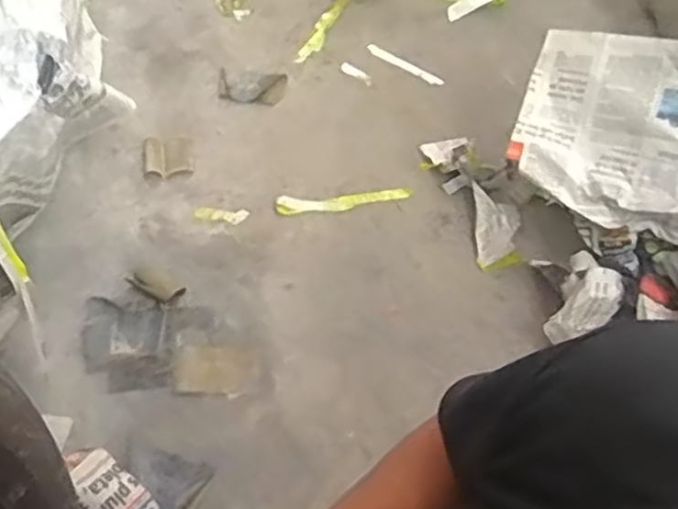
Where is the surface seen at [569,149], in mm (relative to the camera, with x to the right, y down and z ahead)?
(298, -136, 917)

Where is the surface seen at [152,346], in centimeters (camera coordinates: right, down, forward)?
(-26.2, 13.0, 101.8)

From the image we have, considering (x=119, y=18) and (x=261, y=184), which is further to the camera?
(x=119, y=18)

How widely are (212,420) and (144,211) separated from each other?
36.7 centimetres

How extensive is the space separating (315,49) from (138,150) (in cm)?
36.7

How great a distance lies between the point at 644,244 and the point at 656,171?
0.090 metres

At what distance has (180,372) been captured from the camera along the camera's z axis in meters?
1.004

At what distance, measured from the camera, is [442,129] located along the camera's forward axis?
1.192 metres

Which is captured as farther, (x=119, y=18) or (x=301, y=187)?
(x=119, y=18)

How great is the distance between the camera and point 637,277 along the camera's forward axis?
90.4cm

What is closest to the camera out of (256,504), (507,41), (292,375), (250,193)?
(256,504)

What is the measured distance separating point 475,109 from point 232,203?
1.436ft

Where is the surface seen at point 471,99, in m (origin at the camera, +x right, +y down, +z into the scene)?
(0.228, -0.266, 1.224)

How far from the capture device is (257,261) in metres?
1.081

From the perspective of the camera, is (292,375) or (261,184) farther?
(261,184)

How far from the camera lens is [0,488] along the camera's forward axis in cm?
62.7

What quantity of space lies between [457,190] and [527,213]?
0.117m

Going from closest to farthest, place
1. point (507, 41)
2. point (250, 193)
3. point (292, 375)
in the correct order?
point (292, 375), point (250, 193), point (507, 41)

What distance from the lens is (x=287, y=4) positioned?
4.478 ft

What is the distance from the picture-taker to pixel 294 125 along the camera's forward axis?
1210 mm

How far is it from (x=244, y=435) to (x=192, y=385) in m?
0.105

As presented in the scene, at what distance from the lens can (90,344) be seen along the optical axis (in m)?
1.006

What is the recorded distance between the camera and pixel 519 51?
1280 mm
